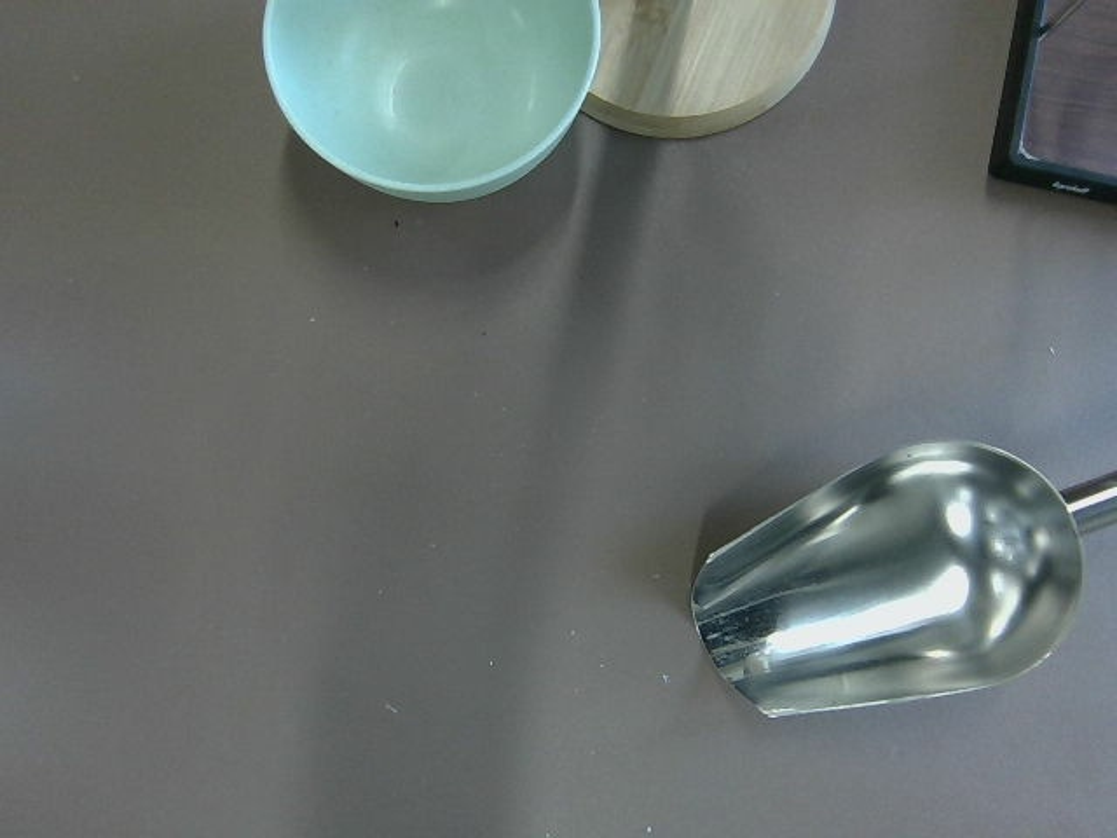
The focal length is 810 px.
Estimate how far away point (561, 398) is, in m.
0.36
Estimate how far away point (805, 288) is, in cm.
36.7
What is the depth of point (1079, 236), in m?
0.37
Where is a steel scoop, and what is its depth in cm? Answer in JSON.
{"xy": [920, 576], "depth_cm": 32.6}
